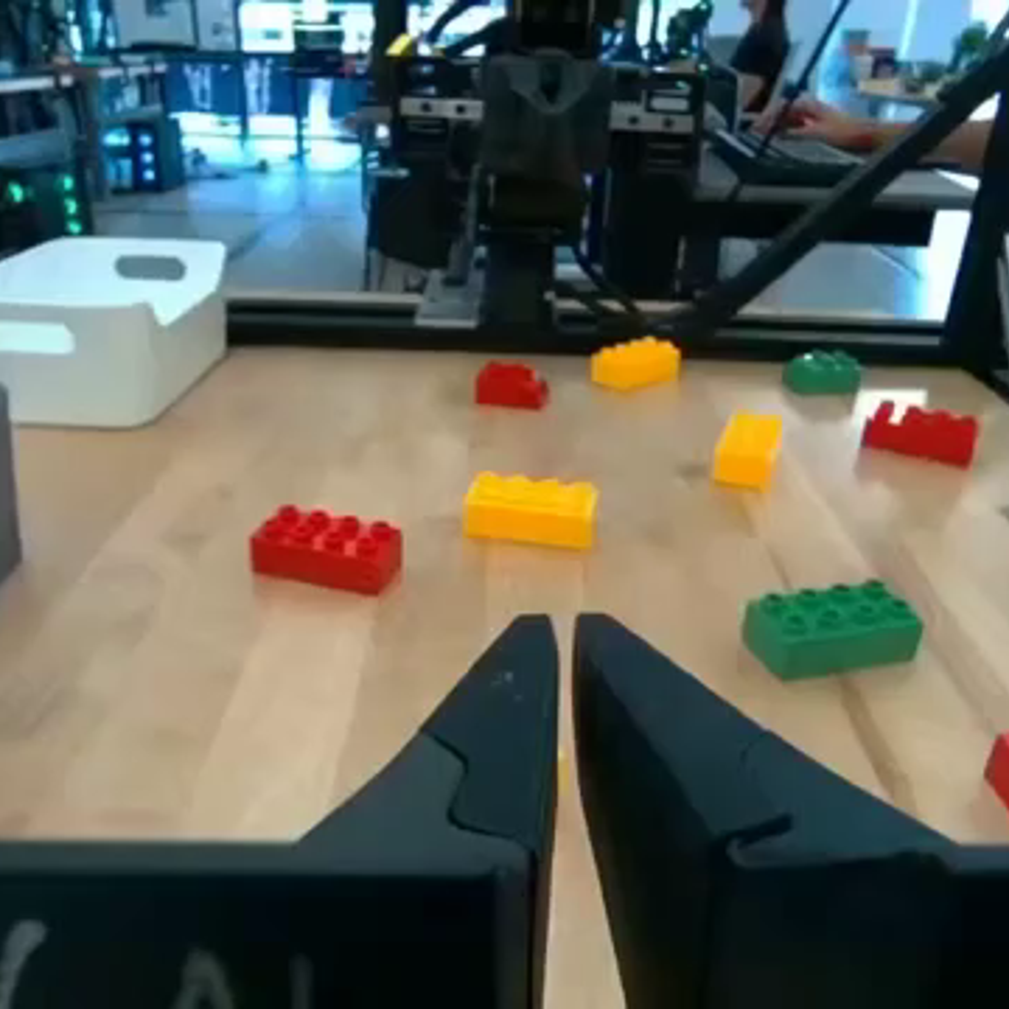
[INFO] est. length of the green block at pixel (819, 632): 7 cm.
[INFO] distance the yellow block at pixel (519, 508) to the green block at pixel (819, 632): 15 cm.
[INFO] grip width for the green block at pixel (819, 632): 3 cm.
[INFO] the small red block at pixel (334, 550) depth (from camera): 41 cm.
